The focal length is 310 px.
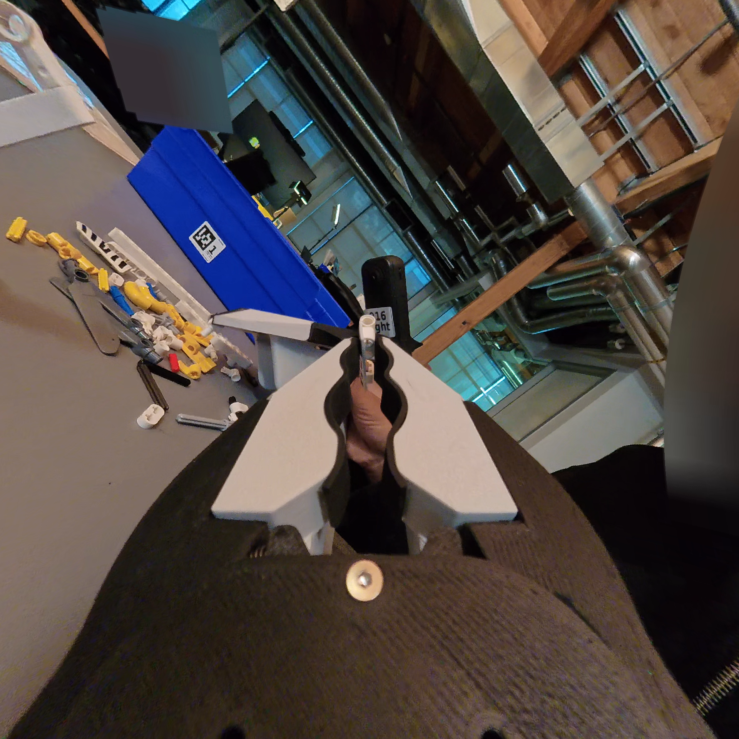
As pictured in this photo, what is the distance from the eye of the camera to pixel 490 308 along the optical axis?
2.827 m

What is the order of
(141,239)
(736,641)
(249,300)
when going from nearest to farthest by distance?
(736,641) < (141,239) < (249,300)

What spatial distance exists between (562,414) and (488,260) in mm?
2123

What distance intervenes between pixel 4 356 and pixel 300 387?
11.5cm

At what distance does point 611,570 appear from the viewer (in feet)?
0.183

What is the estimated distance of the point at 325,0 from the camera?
3.911 meters

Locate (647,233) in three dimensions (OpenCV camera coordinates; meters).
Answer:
(2.146, -1.048, 2.389)

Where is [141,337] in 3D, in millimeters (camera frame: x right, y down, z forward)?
(-135, -19, 184)

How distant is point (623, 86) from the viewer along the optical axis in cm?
212.3

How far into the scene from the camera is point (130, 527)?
11.2 cm

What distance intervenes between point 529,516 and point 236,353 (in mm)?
247

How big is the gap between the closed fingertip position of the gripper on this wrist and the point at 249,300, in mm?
253

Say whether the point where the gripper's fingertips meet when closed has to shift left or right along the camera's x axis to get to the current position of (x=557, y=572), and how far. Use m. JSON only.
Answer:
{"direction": "right", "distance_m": 0.033}

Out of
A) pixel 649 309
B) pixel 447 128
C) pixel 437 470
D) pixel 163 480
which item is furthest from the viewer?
pixel 447 128

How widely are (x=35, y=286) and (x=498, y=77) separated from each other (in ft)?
9.747

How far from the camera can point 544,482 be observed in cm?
7.0

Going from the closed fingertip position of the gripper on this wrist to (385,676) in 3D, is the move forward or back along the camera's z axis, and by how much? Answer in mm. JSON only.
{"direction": "back", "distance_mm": 112}

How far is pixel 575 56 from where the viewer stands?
239.9 centimetres

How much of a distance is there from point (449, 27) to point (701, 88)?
5.548 feet

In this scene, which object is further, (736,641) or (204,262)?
(204,262)

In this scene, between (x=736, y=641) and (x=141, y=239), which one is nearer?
(x=736, y=641)

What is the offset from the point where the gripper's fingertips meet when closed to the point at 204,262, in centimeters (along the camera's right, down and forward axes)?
(-19.3, -11.1, 21.0)

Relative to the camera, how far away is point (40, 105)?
0.276ft

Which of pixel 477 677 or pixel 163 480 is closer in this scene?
pixel 477 677

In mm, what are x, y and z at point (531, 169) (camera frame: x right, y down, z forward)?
(1257, -1552, 2407)

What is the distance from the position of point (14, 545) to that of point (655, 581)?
1.103 feet

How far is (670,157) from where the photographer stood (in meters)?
2.361
